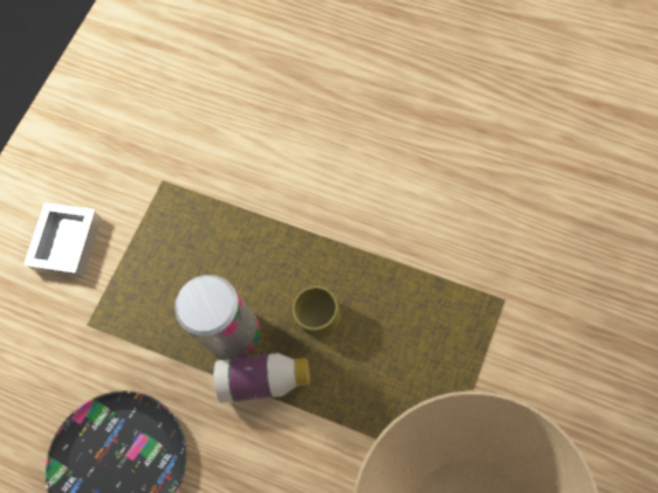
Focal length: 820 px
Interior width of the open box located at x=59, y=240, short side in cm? About 4.8 cm.
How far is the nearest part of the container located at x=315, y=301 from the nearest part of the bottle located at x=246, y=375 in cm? About 3.0 cm.
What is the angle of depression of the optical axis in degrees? About 68°.
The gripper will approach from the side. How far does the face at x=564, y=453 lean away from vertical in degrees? About 13°.
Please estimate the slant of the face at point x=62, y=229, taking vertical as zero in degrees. About 90°.
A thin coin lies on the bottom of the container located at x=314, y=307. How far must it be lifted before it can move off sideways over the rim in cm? About 3.3 cm.
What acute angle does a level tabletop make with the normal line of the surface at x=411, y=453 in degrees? About 31°.
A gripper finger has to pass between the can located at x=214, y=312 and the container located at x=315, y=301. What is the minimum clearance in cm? About 4.5 cm.
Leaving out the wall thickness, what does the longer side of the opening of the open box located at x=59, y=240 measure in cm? About 6.5 cm.
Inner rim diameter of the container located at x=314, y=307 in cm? About 4.7 cm.
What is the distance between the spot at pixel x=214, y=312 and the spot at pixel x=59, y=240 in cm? About 28.9 cm.
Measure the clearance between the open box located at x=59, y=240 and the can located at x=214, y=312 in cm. About 16.9 cm.
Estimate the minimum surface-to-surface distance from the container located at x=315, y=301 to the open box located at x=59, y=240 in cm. About 27.1 cm.
